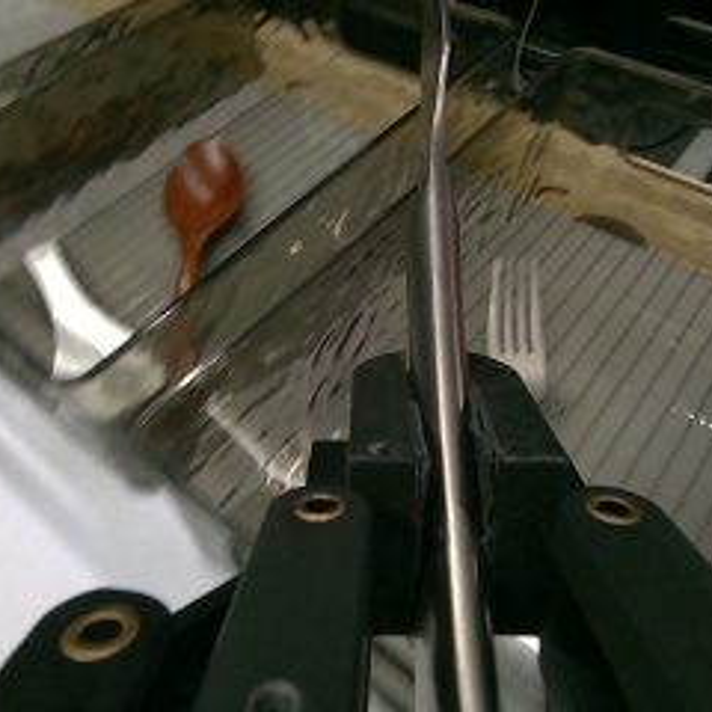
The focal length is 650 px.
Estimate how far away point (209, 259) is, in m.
0.317
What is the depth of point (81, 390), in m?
0.187
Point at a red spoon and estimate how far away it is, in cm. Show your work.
Pixel: (200, 197)
Opposite edges: (164, 215), (238, 215)
Apparent span = 238 - 164 = 74 px
Actual span ≈ 3.7 cm
Distance = focal length * actual span / apparent span = 650 * 3.7 / 74 = 32.5 cm
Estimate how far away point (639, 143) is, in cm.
30.1
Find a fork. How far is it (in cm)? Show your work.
Pixel: (517, 327)
Opposite edges: (488, 330), (542, 325)
Apparent span = sqrt((542 - 488)^2 + (330 - 325)^2) = 54 px
Actual span ≈ 2.4 cm
Distance = focal length * actual span / apparent span = 650 * 2.4 / 54 = 28.9 cm
